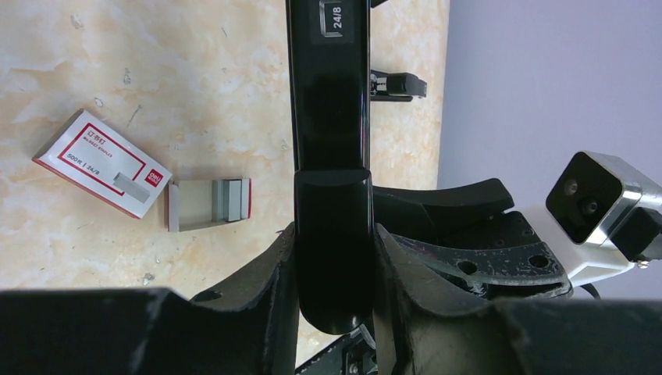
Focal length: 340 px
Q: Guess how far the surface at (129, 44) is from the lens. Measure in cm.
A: The depth is 22 centimeters.
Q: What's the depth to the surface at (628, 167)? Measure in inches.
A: About 7 inches.
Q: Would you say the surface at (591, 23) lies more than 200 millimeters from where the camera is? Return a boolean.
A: True
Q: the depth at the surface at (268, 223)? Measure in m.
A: 0.35 meters, roughly.
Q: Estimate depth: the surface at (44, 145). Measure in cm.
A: About 19 centimeters.
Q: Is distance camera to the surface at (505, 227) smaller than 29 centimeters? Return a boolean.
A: True
